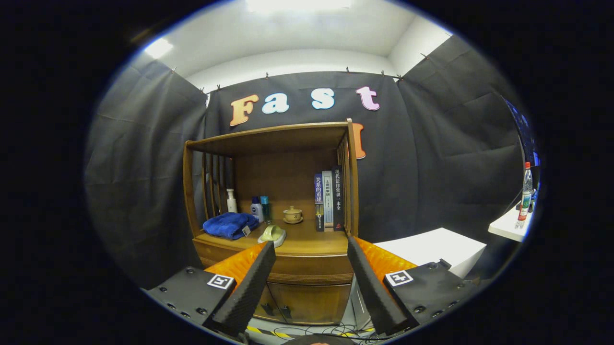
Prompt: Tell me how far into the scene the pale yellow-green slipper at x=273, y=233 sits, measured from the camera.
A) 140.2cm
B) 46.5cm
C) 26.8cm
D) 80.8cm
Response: B

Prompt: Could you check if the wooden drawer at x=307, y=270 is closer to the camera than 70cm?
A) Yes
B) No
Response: A

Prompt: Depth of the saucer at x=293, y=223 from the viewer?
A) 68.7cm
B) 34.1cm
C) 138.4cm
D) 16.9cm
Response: A

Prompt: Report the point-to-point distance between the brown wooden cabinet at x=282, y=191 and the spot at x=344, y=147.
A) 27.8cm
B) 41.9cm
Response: B

